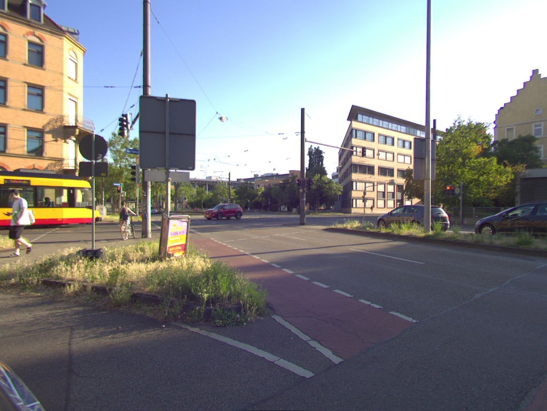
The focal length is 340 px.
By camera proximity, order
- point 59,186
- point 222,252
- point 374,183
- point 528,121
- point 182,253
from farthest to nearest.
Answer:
point 374,183, point 528,121, point 59,186, point 222,252, point 182,253

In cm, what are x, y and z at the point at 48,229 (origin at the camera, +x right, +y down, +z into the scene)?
(-1300, 137, 1978)

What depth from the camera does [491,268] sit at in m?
7.19

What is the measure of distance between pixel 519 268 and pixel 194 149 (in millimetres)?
7601

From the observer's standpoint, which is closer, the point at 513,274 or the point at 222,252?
the point at 513,274

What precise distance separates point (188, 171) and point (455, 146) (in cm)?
2984

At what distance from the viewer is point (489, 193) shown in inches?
1408

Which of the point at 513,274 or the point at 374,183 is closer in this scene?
the point at 513,274

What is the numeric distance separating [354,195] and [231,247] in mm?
61230

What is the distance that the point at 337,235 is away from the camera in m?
15.1

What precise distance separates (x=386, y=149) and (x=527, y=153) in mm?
33356

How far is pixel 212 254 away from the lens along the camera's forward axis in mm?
9907

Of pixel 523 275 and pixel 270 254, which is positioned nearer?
pixel 523 275

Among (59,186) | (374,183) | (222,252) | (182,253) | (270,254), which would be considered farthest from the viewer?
(374,183)

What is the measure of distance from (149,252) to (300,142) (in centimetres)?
1715

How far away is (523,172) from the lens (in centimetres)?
3333

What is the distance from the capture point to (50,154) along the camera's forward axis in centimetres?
2772

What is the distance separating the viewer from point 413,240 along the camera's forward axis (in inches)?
487

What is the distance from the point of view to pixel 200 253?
363 inches

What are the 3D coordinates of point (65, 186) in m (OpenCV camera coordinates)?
(-13.01, -1.14, 21.40)

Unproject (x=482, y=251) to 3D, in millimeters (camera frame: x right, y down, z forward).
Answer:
(5879, 1257, 9532)

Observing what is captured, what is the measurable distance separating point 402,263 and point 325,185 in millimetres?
60051

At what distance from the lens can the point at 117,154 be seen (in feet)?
142
